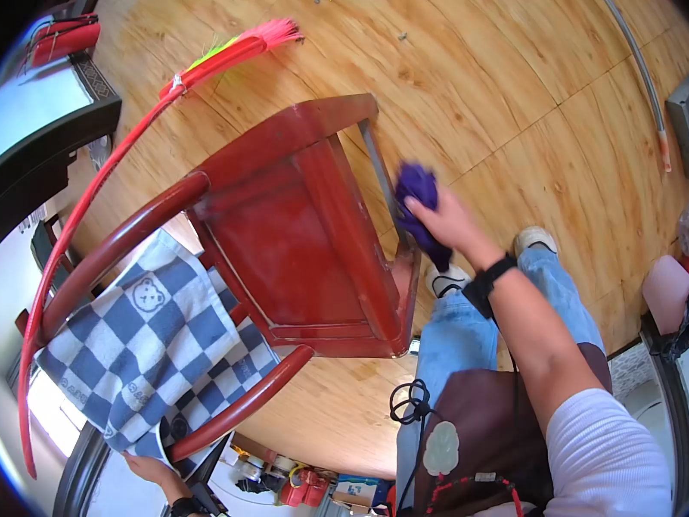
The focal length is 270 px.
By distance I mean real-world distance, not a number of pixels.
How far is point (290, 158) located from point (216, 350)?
0.316 meters

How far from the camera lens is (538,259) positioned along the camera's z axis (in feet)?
1.446

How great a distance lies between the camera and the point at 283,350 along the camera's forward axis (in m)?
0.469

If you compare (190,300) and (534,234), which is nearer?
(190,300)

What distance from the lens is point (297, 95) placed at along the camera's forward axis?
1.640 feet

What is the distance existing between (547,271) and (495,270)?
22.9 cm

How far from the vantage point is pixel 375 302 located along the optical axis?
336 millimetres

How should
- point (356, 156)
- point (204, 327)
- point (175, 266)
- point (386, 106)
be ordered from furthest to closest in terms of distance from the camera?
1. point (356, 156)
2. point (386, 106)
3. point (204, 327)
4. point (175, 266)

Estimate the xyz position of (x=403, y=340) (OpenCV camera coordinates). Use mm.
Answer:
(87, 122, 374)

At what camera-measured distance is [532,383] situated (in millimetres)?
229

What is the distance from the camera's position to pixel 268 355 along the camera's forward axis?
1.965 ft

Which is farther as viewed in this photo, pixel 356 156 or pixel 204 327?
pixel 356 156

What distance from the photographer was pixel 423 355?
500mm

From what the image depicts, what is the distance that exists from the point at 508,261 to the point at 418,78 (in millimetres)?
383

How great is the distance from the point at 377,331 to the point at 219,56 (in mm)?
593

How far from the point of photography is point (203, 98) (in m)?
0.539

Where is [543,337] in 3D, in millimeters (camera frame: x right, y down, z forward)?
(226, 91, 228)

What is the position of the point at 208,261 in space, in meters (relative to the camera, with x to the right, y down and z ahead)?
(-0.220, 0.005, 0.387)

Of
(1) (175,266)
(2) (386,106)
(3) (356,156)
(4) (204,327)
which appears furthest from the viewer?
(3) (356,156)

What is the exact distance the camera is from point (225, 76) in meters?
0.499

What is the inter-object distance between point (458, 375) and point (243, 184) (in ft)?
1.418

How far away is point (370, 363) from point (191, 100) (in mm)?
1089

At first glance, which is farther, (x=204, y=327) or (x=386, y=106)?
(x=386, y=106)
